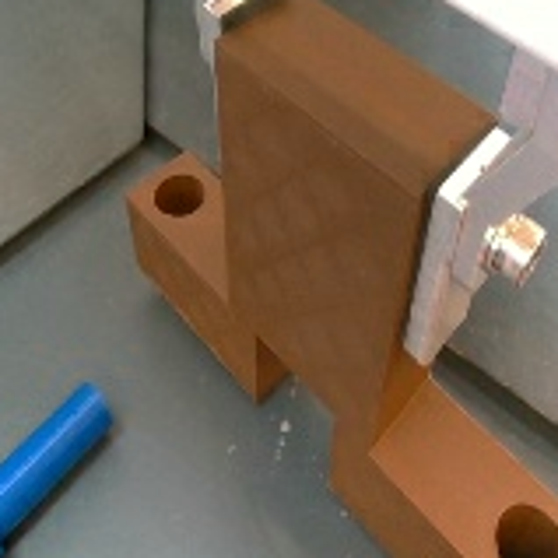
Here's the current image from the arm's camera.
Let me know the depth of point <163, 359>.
Its depth is about 8.5in.
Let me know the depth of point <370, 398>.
Its depth is about 5.9in.
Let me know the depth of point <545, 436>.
Its depth is about 7.6in.
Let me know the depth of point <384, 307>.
Its depth is about 5.2in.
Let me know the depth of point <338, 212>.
Its depth is about 5.1in.
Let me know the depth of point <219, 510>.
Its depth is about 7.1in.
